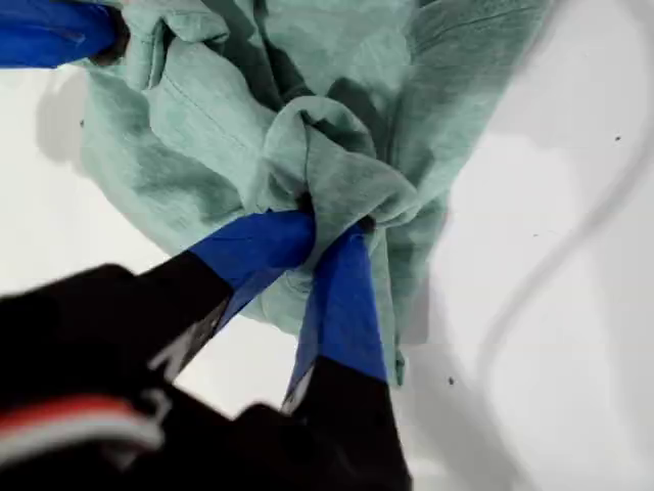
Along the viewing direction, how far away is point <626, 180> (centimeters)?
18.7 centimeters.

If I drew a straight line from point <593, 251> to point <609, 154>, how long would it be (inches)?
1.5 inches.

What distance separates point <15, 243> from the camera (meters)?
0.354 meters.

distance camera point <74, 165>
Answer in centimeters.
31.4 centimeters.

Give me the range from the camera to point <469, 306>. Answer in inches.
8.8 inches.

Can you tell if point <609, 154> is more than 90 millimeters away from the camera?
Yep.

